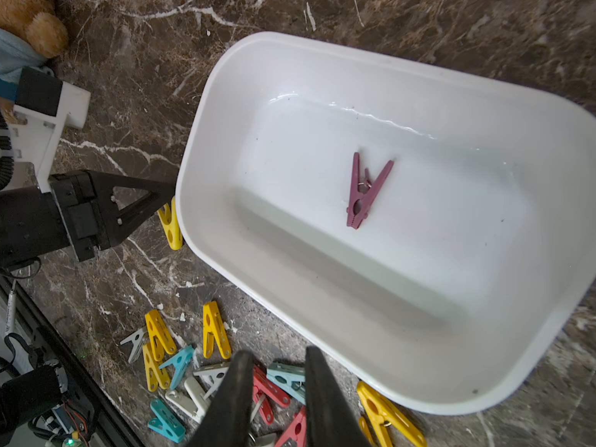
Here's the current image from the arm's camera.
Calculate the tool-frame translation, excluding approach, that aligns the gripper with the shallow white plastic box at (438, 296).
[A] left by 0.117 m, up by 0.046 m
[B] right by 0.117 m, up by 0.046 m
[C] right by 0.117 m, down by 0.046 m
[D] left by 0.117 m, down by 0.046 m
C
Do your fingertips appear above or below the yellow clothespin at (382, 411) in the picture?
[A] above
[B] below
A
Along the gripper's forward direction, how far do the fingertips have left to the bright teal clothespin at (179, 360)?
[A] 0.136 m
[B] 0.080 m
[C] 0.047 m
A
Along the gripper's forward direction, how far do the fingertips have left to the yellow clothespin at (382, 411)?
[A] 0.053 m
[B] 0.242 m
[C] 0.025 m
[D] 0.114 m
A
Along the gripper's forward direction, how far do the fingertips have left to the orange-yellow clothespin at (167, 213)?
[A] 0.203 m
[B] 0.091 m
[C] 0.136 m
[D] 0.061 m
A
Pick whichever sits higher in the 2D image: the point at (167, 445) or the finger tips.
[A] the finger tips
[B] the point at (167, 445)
A
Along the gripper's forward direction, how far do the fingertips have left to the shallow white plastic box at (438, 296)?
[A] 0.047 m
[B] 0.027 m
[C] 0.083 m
C
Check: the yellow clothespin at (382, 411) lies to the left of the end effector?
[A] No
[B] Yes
A
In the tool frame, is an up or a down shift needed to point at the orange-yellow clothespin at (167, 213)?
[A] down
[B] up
A
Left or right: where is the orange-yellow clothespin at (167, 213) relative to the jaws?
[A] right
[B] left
B
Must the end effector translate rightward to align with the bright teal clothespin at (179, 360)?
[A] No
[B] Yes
A
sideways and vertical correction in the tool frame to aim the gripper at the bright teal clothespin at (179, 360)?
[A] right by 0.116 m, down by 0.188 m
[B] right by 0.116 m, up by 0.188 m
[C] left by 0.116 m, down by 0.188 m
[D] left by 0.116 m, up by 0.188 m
C
